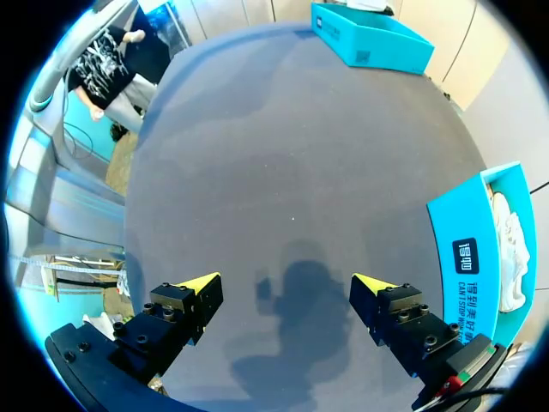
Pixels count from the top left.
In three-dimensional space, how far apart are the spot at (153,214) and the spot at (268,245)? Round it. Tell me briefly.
I'd say 25 centimetres.

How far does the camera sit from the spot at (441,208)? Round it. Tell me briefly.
I'd say 25 centimetres.

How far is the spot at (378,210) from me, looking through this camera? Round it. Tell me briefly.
The spot at (378,210) sits about 26 centimetres away.

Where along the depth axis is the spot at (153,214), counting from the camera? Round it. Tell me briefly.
30 centimetres.

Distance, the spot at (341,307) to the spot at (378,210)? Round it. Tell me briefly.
About 16 centimetres.

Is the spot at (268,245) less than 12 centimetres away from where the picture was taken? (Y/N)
N.

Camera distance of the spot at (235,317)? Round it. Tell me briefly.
It's about 24 centimetres away.

